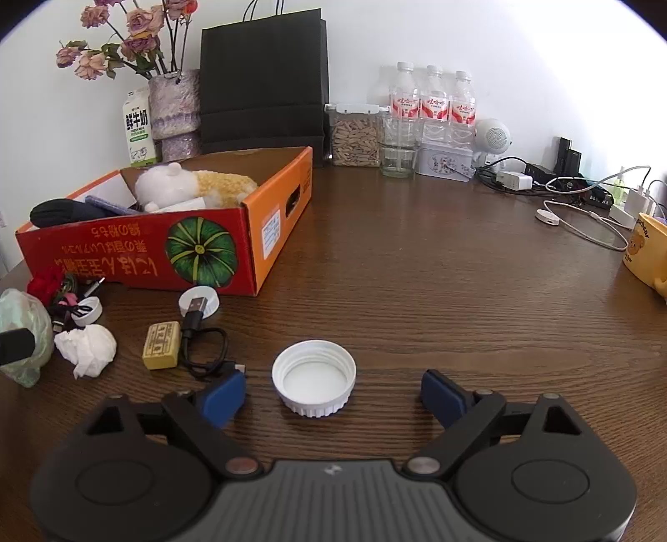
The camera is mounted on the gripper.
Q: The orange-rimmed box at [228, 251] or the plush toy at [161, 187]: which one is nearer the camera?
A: the orange-rimmed box
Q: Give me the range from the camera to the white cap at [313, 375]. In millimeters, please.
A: Close to 155 mm.
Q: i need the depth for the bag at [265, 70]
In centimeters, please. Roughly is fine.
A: About 45 cm.
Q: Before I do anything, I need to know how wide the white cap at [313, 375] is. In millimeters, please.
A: Around 41 mm, I'd say.
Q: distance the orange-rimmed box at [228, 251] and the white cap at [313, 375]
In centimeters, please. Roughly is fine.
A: About 10 cm apart.
